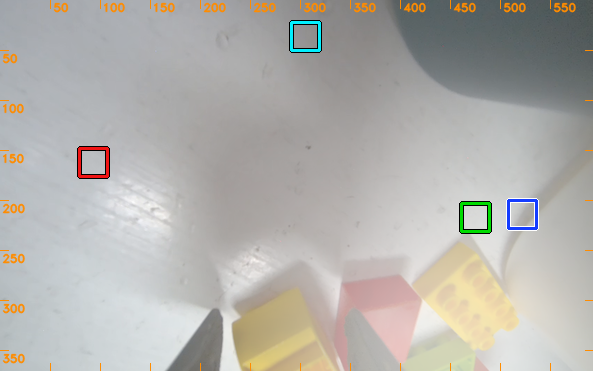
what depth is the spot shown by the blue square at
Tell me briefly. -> Estimated at 12.6 cm.
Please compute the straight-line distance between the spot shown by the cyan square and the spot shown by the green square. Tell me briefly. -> 11.0 cm
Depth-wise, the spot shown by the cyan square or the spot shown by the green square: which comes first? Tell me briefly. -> Looks like the spot shown by the cyan square.
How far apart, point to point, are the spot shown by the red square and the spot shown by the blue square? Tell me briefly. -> My estimate is 18.6 cm.
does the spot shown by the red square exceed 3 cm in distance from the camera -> Yes
